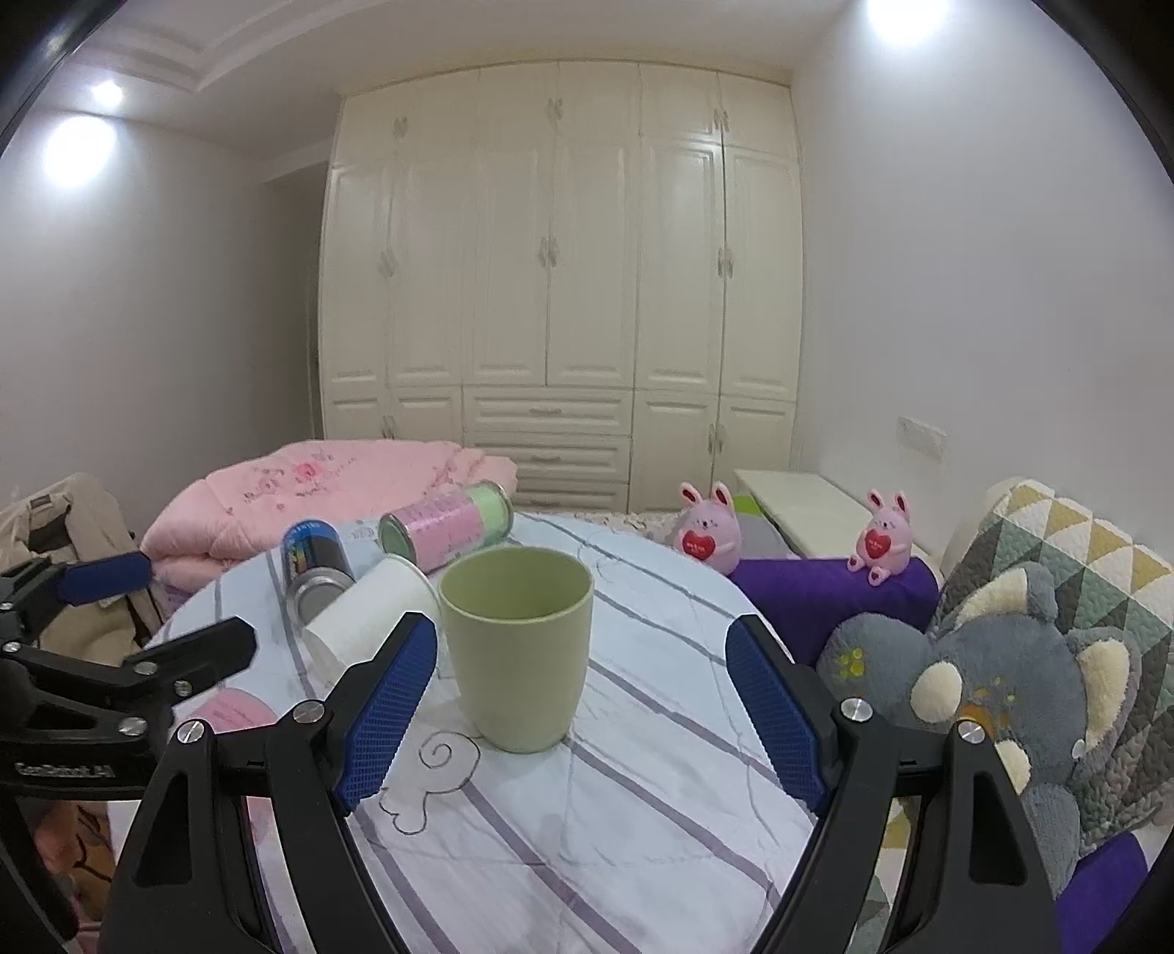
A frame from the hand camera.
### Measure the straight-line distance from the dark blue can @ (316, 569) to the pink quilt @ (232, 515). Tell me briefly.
About 32.5in.

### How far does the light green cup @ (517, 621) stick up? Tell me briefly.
It stands 3.8in high.

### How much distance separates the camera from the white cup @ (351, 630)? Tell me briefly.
9.9in or so.

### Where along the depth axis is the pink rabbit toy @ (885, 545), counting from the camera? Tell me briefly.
26.4in from the camera.

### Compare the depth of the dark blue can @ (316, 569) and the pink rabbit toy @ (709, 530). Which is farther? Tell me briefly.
The pink rabbit toy is farther.

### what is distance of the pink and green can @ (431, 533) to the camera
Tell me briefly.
Estimated at 15.8in.

